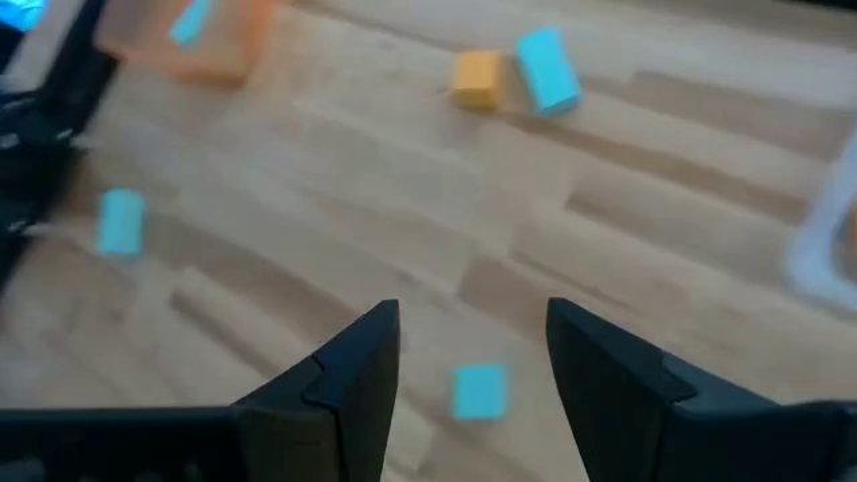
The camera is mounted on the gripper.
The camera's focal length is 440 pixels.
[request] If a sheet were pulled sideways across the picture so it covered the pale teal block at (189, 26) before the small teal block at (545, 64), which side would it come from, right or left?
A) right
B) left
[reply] B
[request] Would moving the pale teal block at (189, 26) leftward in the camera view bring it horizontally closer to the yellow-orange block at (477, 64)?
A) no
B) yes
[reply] A
